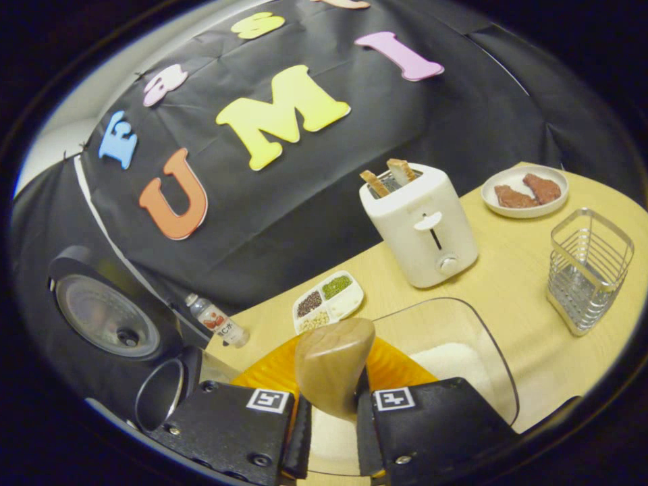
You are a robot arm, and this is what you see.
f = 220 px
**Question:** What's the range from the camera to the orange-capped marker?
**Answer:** I can't find the orange-capped marker in this picture.

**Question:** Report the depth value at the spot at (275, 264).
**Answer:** 28.2 inches.

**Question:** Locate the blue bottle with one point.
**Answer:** I can't find the blue bottle in this picture.

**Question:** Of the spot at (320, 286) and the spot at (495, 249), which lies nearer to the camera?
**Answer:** The spot at (495, 249).

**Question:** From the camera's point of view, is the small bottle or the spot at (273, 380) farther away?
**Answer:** The small bottle.

